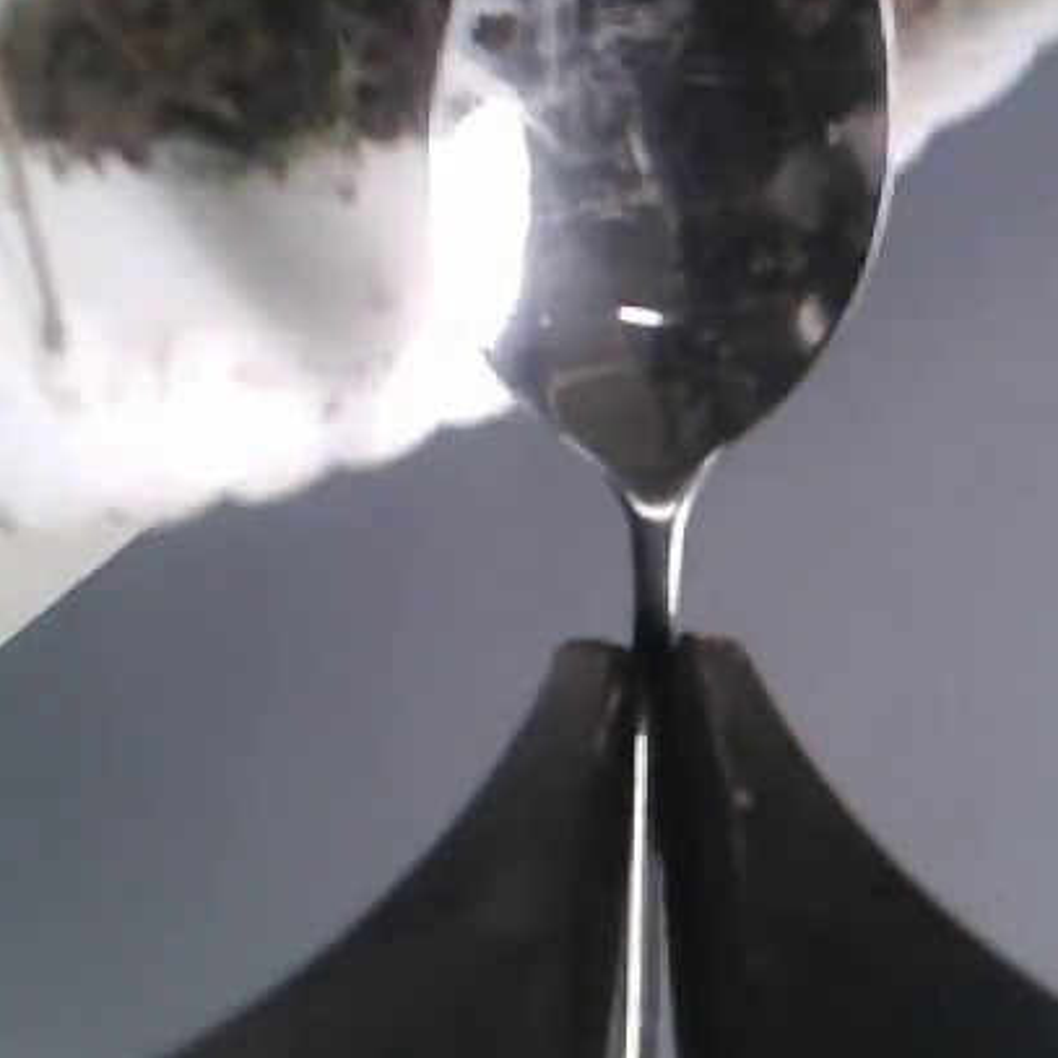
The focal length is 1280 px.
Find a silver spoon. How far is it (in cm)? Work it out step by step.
Pixel: (658, 113)
Edge pixels: (443, 250), (872, 250)
Size in pixels = 872 - 443 = 429 px
Physical size ~ 3.7 cm
Distance from the camera = focal length * physical size / size in pixels = 1280 * 3.7 / 429 = 11.0 cm
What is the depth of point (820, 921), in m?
0.073
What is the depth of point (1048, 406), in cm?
54.4
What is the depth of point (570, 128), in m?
0.106
